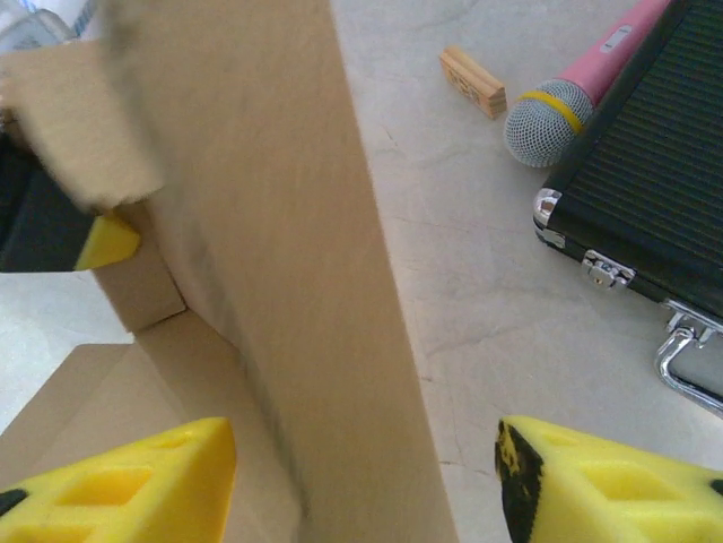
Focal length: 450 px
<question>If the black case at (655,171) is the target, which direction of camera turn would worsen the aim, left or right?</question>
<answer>Left</answer>
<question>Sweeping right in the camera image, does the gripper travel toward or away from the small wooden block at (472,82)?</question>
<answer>Toward</answer>
